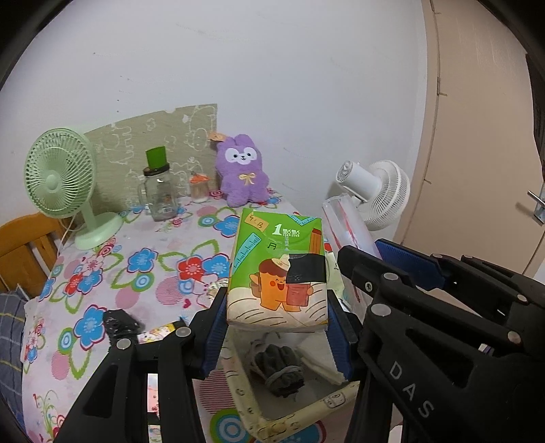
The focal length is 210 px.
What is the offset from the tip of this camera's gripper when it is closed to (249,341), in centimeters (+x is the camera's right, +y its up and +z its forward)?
(-3.1, -9.4, 10.8)

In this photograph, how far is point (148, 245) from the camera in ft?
1.35

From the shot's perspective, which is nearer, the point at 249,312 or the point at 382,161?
the point at 249,312

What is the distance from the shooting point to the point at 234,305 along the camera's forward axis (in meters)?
0.10

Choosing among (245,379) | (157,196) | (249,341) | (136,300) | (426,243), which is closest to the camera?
(245,379)

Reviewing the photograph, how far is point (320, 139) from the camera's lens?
70.9 centimetres

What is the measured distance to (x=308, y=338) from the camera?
0.23 metres

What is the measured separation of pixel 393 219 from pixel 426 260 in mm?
645

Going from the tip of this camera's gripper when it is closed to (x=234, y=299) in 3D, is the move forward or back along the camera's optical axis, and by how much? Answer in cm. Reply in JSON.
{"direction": "back", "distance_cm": 3.2}

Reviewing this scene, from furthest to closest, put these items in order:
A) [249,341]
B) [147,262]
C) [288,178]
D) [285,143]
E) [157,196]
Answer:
[288,178]
[285,143]
[157,196]
[147,262]
[249,341]

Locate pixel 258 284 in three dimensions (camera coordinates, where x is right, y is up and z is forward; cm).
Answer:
(-0.8, -2.3, 10.3)

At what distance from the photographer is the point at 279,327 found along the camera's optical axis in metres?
0.10

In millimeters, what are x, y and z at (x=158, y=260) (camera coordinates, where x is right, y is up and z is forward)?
(-231, -46, 373)

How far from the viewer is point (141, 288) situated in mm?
311

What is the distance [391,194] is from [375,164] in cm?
18.5

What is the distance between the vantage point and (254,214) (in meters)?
0.13

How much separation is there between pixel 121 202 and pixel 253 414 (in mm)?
681

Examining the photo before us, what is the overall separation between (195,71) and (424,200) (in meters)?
1.21

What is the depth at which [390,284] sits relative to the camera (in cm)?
7.2

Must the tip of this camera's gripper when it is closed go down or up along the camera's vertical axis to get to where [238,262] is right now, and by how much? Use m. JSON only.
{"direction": "up", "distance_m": 0.022}

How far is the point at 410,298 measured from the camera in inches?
2.38

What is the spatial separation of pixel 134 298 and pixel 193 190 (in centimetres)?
35.7

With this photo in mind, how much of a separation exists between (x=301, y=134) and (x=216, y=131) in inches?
11.65

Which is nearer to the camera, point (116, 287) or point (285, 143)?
point (116, 287)

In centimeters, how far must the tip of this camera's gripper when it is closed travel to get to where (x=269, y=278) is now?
2.8

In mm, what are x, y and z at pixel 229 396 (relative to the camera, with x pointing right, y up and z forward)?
(-52, -183, 188)
